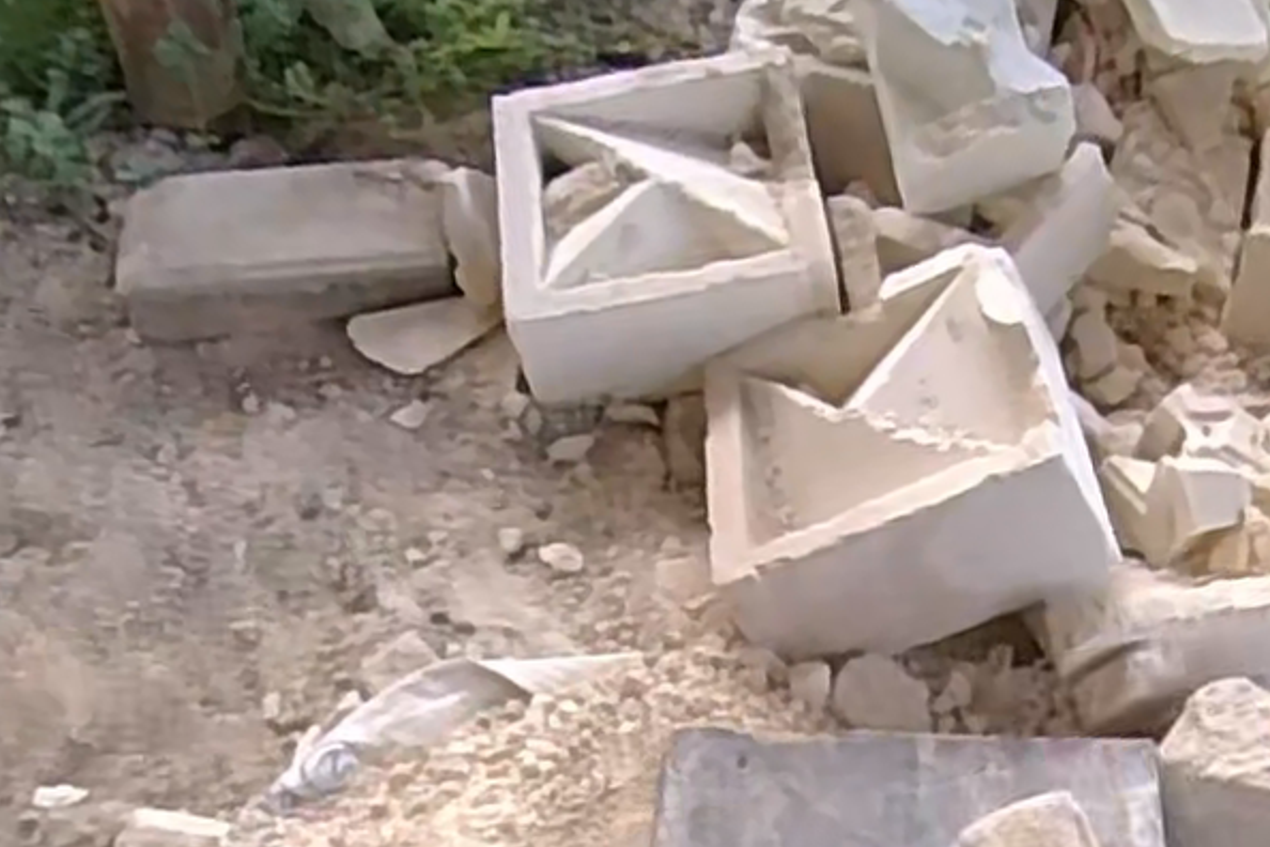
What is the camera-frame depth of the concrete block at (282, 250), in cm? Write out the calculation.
Opposite edges: (115, 262), (445, 235)
Real span parallel to the image plane ≈ 22.1 cm
Span in pixels = sqrt((445 - 115)^2 + (262 - 235)^2) = 331 px
Focal length ≈ 1480 px
Depth = focal length * real span / span in pixels = 1480 * 22.1 / 331 = 98.8 cm
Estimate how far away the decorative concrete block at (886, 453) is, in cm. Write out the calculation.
Opposite edges: (709, 563), (1083, 429)
Real span parallel to the image plane ≈ 22.9 cm
Span in pixels = sqrt((1083 - 709)^2 + (563 - 429)^2) = 397 px
Depth = focal length * real span / span in pixels = 1480 * 22.9 / 397 = 85.4 cm
